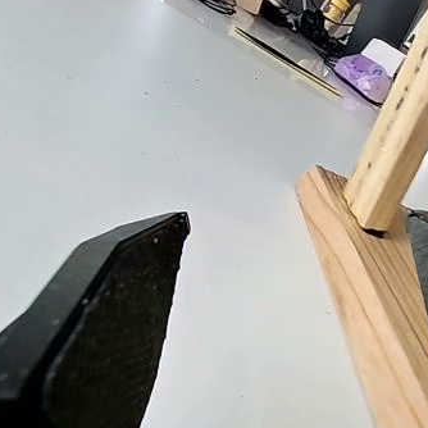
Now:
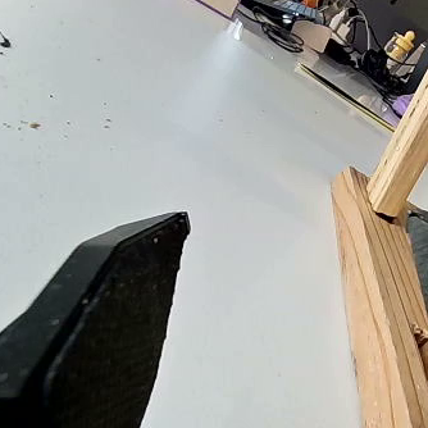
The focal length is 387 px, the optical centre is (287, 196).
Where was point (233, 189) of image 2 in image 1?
[169, 174]
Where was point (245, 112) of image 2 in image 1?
[176, 82]
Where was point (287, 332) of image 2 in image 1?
[249, 341]
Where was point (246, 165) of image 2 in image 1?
[182, 145]
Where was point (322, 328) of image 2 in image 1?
[288, 327]
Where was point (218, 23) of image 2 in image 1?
out of view
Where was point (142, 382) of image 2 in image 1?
on the gripper
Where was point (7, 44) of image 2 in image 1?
out of view
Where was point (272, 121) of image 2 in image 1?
[208, 91]
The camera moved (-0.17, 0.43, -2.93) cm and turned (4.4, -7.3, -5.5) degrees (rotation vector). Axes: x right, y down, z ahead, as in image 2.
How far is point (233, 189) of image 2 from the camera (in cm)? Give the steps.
Match in image 1: (169, 174)
Lens distortion: small
With the camera's turn undone = (169, 174) rotated by (-4.4, 7.3, 5.5) degrees = (222, 195)
Shift in x = 222 − 233 = -11 px
Pixels from centre = 222 − 287 = -65 px
Depth = (focal length × move right − pixels from centre × move ahead) / shift = (387 × (-0.17) − (-65) × (-2.93)) / (-11) = (-65.79 − 190.45) / (-11) = -256.24 / (-11) = 23.3 cm
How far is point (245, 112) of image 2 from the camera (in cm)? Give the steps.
Match in image 1: (176, 82)
Lens distortion: small
With the camera's turn undone = (176, 82) rotated by (-4.4, 7.3, 5.5) degrees = (239, 109)
Shift in x = 239 − 245 = -6 px, too small to triangulate
Depth by eye ≈ 35.1 cm
